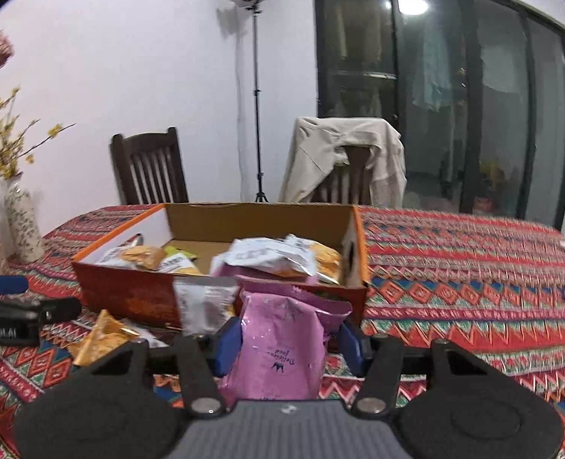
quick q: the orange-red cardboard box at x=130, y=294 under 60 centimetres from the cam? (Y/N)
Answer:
Y
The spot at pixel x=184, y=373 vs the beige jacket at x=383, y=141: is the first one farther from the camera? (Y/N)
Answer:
N
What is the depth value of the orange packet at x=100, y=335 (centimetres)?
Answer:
19 centimetres
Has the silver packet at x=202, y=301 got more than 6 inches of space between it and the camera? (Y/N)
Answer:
Y
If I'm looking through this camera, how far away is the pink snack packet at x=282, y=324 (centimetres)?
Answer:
13 centimetres
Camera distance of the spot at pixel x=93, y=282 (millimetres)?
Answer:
261 millimetres
